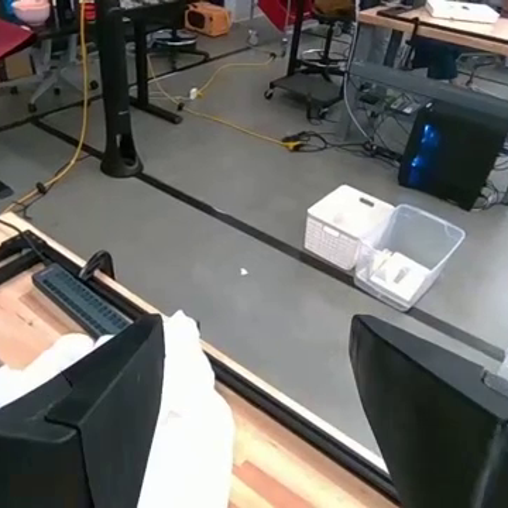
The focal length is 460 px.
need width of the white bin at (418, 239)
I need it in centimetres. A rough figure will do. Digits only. 36
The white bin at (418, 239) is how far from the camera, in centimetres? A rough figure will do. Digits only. 234
